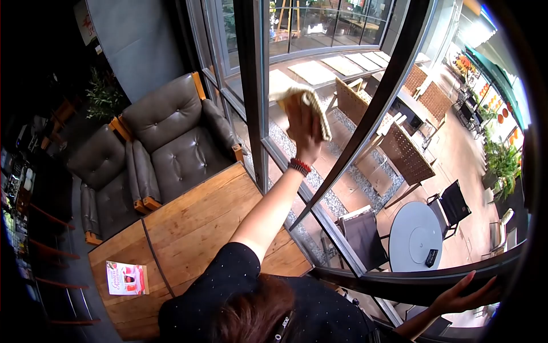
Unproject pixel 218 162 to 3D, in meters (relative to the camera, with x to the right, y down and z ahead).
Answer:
(-0.334, -0.048, 1.178)

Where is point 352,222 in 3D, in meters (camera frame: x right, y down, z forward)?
(0.680, 0.421, 1.240)

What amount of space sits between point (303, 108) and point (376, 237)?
4.387 feet

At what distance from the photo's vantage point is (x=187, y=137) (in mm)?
1238

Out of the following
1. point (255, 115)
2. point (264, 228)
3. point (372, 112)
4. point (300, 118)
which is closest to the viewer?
point (372, 112)

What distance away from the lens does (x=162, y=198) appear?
94.6cm

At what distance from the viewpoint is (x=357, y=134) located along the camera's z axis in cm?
25.0

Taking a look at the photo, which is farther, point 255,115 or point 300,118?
point 255,115

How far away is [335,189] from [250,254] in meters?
1.593

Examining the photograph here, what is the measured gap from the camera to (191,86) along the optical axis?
1.012 meters

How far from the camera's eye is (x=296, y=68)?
68.73 inches

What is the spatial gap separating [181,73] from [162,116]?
0.343m

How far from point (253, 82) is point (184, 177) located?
816 millimetres

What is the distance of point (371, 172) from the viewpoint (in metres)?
1.777

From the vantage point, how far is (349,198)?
166.2 centimetres

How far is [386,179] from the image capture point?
177.6cm

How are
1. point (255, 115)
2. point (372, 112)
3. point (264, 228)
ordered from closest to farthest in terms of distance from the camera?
1. point (372, 112)
2. point (264, 228)
3. point (255, 115)

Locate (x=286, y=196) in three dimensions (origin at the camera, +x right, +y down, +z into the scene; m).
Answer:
(0.040, 0.057, 0.363)

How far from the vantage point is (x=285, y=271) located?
2.053 feet

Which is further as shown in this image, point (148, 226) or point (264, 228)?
point (148, 226)

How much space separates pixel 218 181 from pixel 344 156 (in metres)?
0.651

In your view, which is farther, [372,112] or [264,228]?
[264,228]

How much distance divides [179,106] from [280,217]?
106.7cm
